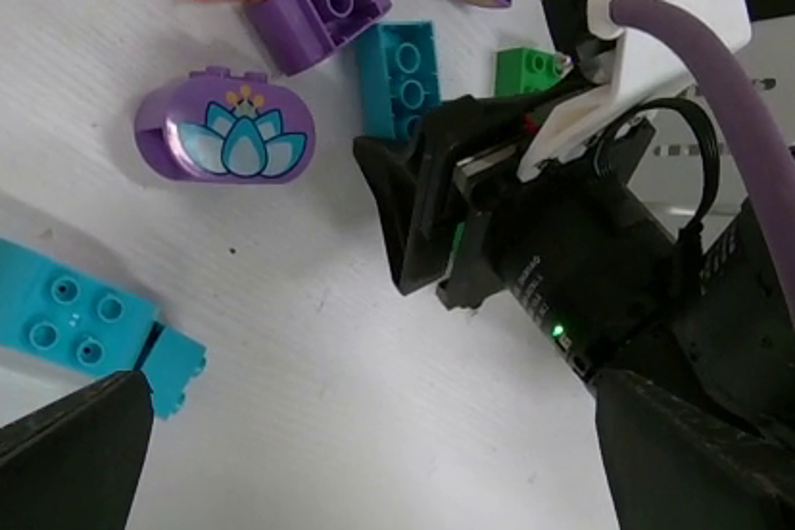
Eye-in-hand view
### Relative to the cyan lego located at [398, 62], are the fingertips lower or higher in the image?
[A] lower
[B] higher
A

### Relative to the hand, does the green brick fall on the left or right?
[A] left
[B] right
B

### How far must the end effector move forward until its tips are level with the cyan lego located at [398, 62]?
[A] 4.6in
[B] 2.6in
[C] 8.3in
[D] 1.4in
C

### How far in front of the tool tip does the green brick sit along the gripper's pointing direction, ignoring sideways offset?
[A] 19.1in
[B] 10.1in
B

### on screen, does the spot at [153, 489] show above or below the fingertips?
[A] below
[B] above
A

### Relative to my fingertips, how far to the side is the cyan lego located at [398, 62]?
0.3in right.

